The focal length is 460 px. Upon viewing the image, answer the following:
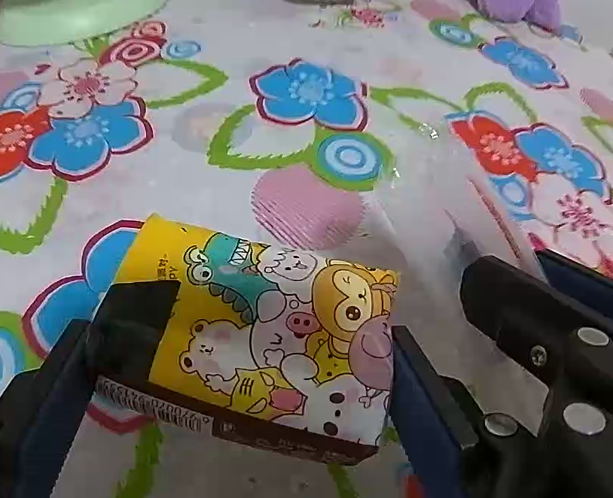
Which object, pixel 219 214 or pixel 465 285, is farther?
pixel 219 214

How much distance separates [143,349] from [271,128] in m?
0.179

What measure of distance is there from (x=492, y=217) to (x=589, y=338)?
0.054 meters

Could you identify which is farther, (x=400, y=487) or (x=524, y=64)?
(x=524, y=64)

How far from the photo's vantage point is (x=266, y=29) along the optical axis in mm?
337

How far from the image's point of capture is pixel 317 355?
0.107m

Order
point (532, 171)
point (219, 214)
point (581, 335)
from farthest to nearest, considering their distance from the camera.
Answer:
point (532, 171), point (219, 214), point (581, 335)

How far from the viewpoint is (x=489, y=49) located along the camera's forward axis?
36.4 cm

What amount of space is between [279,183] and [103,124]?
0.113m

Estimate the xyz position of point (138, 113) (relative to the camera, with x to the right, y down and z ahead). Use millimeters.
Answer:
(-98, -80, 253)

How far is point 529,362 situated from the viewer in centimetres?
8.9

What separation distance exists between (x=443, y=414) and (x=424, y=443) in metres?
0.010

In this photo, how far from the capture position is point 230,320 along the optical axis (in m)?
0.108

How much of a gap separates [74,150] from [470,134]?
0.773 feet

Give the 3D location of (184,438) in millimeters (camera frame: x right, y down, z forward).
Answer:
(-39, 66, 146)

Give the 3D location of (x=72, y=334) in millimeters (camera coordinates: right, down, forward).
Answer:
(-55, 22, 99)

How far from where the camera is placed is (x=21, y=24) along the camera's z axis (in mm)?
299

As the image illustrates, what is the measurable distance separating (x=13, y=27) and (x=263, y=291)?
35.7cm

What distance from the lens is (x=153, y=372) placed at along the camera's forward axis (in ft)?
0.324

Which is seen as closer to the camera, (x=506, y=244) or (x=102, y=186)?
(x=506, y=244)

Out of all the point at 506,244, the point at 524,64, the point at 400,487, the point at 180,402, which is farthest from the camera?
the point at 524,64

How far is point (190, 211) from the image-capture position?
0.209 meters

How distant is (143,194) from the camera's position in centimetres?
21.3
